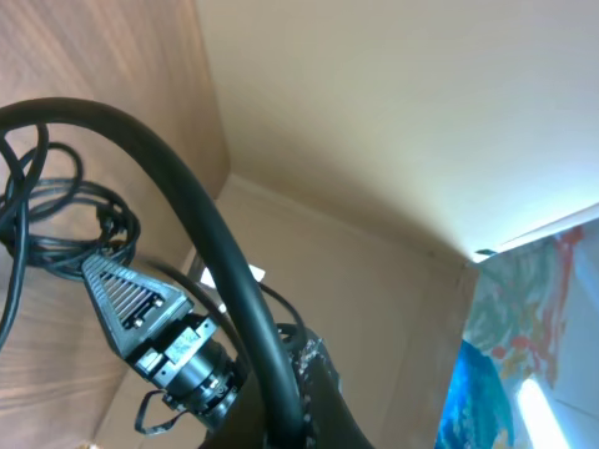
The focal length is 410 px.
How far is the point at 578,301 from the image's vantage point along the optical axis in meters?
2.591

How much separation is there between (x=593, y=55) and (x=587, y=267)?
105.86 inches

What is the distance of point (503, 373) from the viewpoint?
2443 millimetres

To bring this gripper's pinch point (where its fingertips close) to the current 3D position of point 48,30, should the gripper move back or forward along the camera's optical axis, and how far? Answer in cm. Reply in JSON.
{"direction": "forward", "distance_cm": 28.4}

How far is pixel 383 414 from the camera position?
1023mm

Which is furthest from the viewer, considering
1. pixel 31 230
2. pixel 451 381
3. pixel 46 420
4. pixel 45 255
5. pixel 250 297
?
pixel 451 381

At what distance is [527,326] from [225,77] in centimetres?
254.5

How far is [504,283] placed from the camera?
2614mm

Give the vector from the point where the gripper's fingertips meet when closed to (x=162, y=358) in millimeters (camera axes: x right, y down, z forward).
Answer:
(-98, 64, 199)

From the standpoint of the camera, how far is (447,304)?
3.642 ft

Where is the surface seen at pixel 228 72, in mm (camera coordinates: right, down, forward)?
(-131, -281, 747)

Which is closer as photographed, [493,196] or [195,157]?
[493,196]

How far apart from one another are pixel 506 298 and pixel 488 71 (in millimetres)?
2415

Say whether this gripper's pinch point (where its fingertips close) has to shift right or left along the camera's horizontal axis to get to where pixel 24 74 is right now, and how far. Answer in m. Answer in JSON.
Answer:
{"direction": "left", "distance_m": 0.257}

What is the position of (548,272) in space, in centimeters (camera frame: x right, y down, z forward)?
(163.1, 31.5, 265.7)

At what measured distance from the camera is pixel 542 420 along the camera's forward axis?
233.8cm

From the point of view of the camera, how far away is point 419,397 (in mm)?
1038

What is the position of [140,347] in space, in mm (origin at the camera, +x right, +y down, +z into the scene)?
(-119, 92, 300)

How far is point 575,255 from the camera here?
2710 millimetres

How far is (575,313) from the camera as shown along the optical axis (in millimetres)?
2574

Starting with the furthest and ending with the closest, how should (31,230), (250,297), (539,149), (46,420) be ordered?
(46,420)
(539,149)
(31,230)
(250,297)

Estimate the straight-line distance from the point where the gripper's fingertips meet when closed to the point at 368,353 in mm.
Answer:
1030

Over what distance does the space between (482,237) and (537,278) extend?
2.054 meters

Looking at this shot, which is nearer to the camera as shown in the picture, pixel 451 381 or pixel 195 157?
pixel 195 157

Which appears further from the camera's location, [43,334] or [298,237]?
[298,237]

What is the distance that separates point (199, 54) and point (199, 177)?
1.054ft

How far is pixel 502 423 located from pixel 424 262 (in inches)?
70.96
